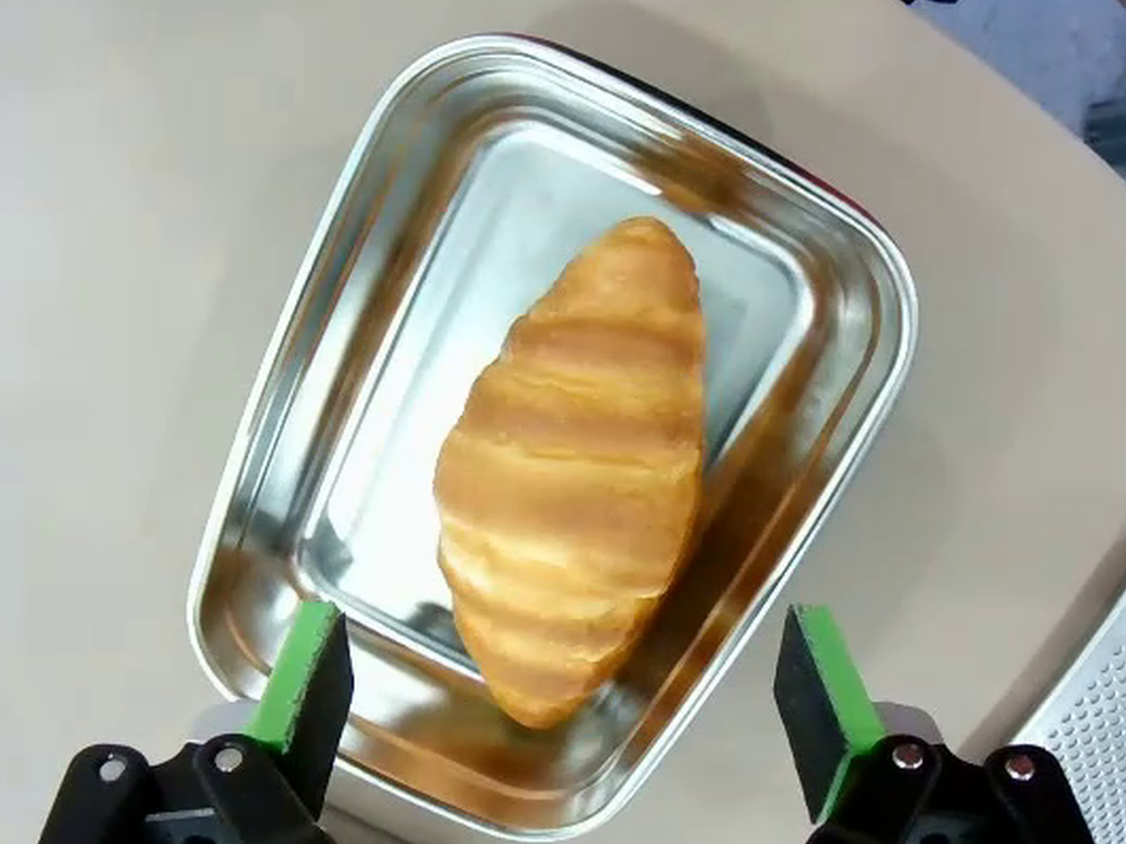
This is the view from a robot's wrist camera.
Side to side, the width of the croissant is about 7 cm.
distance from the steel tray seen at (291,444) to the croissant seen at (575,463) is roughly 8 cm
